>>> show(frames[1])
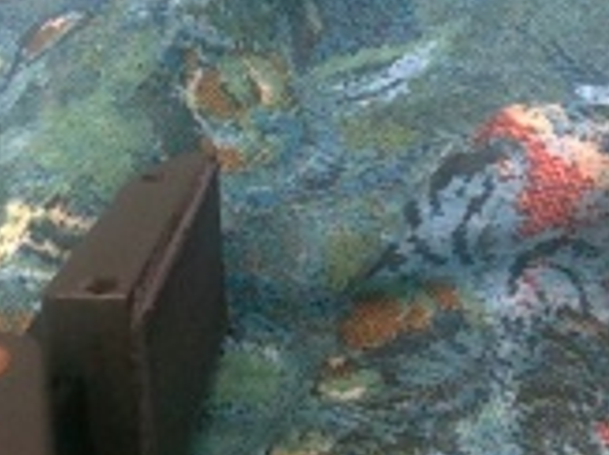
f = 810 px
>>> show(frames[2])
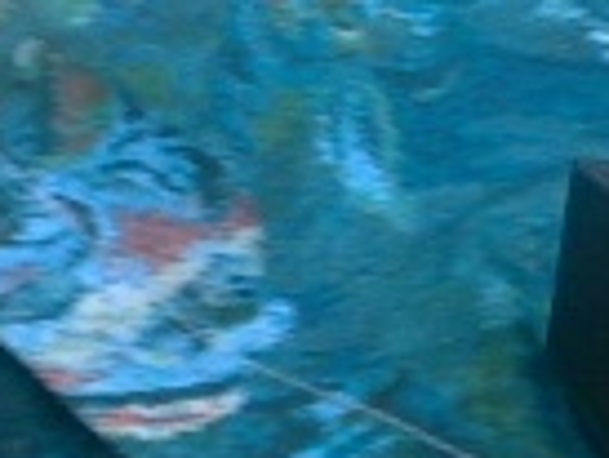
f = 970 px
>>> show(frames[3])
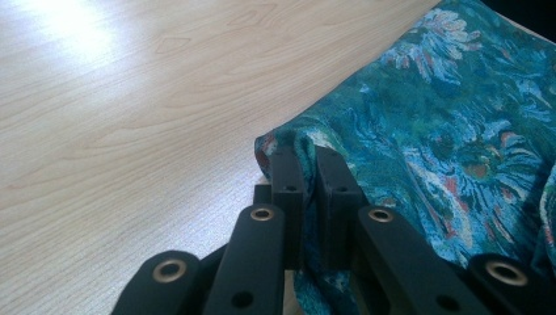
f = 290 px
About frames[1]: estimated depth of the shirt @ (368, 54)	0.118 m.
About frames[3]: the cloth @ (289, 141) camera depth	0.129 m.
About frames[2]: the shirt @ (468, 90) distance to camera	0.144 m.
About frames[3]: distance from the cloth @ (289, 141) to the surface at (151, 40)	0.167 m.
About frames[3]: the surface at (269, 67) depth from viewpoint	0.228 m.
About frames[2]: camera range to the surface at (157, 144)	0.129 m.
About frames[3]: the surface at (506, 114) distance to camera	0.231 m.
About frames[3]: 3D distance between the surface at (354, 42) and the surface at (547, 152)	0.173 m.
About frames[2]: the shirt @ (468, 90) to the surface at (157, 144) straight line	0.047 m.
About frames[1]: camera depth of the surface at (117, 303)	0.070 m.
